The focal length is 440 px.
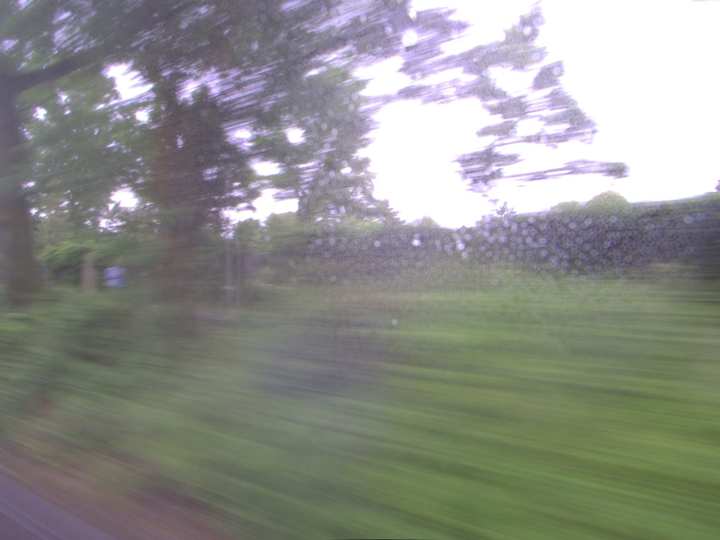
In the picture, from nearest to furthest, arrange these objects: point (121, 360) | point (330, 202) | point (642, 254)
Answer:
point (121, 360) < point (642, 254) < point (330, 202)

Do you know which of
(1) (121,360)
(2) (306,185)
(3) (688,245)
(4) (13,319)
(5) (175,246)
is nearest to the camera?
(1) (121,360)

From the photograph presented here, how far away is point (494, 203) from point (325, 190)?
720 centimetres

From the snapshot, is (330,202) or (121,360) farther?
(330,202)

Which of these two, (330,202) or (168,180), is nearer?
(168,180)

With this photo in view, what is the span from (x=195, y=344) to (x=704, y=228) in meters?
8.79

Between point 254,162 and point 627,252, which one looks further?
point 627,252

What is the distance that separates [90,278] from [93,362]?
62.0 ft

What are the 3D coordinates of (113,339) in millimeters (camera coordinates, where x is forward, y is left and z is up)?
(4727, 2566, -694)

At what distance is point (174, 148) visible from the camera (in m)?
4.45

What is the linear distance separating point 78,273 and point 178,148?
66.9 feet

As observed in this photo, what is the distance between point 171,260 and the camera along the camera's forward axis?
500 centimetres

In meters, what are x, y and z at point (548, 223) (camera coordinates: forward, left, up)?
(9.36, -4.07, 0.96)

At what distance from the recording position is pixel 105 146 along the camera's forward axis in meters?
4.55

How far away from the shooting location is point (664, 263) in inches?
332

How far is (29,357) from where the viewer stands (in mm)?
5083

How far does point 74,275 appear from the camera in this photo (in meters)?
21.5

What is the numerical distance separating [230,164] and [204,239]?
2.81ft

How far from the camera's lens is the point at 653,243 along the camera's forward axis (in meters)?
8.64

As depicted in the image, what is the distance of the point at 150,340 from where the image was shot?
200 inches

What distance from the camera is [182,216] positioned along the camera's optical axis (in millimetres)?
4390

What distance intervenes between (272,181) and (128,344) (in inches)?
431

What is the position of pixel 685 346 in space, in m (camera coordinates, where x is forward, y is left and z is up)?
(2.58, -1.97, -0.45)
